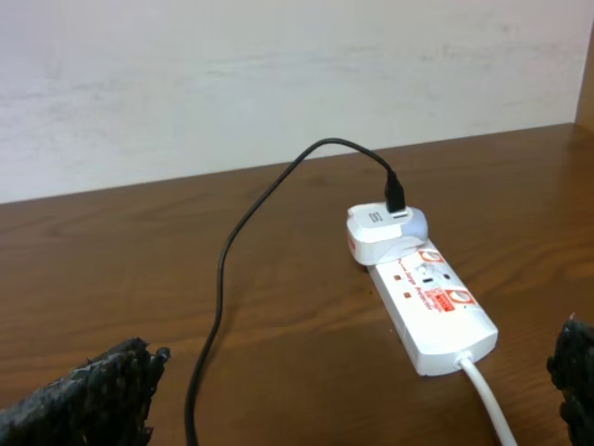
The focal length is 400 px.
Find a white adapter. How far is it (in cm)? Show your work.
Location: (386, 234)
Edge pixels: (349, 237), (425, 227)
Apparent size = √((425 - 349)² + (237 - 227)²) = 77 px
True size ≈ 6.7 cm
Depth = focal length × true size / apparent size = 400 × 6.7 / 77 = 34.8 cm
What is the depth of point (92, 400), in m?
0.07
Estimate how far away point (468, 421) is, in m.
0.25
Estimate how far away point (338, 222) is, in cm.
46.0
